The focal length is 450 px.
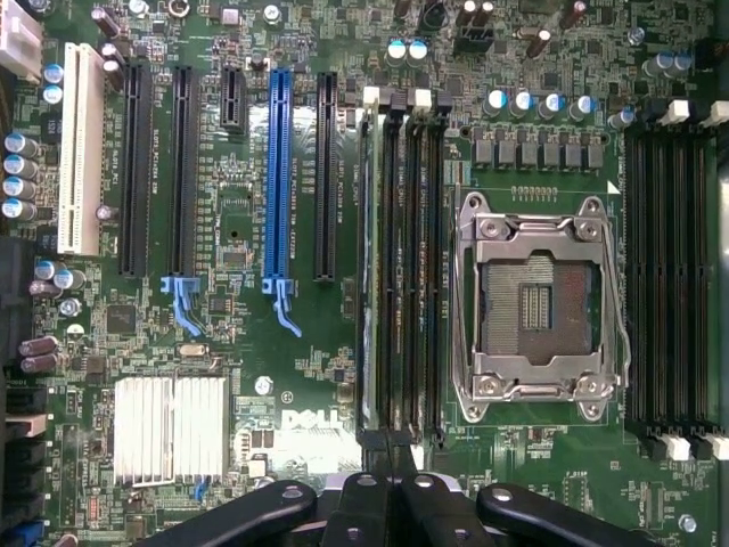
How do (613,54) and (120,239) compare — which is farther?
(613,54)

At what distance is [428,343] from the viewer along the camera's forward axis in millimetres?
198

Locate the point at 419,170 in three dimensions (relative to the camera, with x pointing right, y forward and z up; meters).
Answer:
(0.025, 0.201, 0.049)

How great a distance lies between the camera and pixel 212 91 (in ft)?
0.650

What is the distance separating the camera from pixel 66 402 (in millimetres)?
189

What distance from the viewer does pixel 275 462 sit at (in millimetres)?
195

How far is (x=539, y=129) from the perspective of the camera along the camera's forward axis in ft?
0.678

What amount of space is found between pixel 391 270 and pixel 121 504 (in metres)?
0.154

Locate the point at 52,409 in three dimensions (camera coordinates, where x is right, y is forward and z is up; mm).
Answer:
(-132, 189, -56)

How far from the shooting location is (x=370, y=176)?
198 mm

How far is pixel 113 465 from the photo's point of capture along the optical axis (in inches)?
7.49

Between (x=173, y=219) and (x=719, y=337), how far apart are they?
10.01 inches

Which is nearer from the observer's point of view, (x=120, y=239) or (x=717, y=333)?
(x=120, y=239)

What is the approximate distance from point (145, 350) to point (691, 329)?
9.72 inches

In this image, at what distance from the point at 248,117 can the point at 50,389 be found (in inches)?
5.70

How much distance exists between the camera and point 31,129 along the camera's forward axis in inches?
7.54
